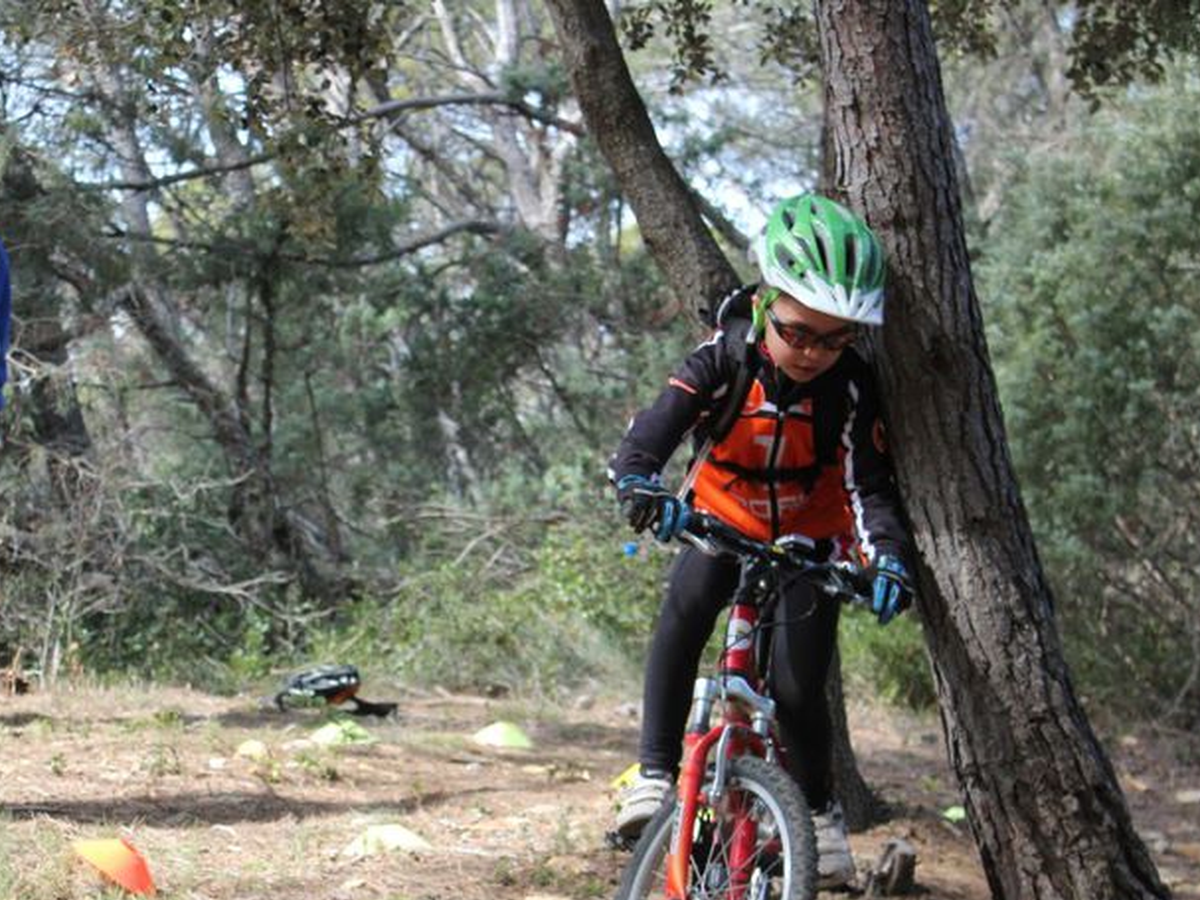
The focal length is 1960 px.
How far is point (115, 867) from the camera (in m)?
5.340
